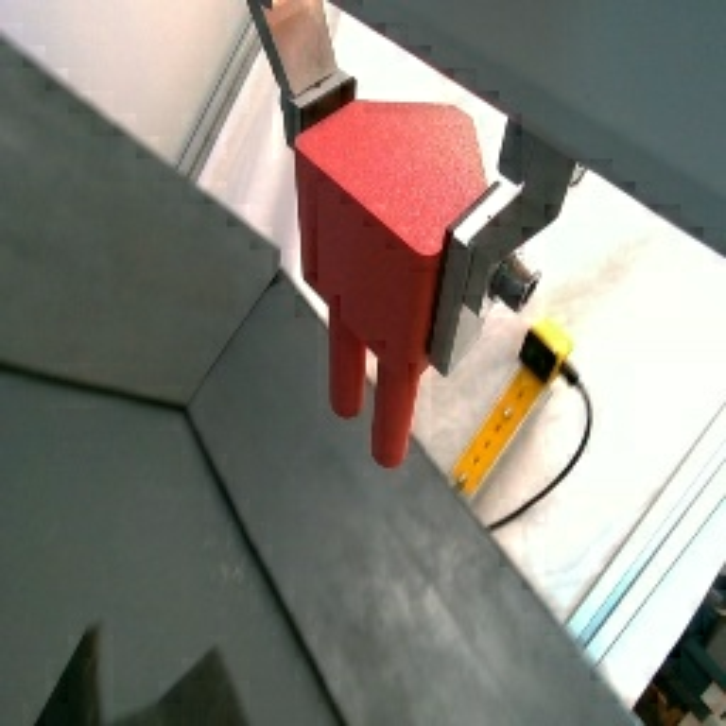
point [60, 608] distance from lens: 274 mm
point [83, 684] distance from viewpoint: 187 mm
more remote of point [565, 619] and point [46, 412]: point [565, 619]
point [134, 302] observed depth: 465 mm
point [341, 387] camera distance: 190 mm
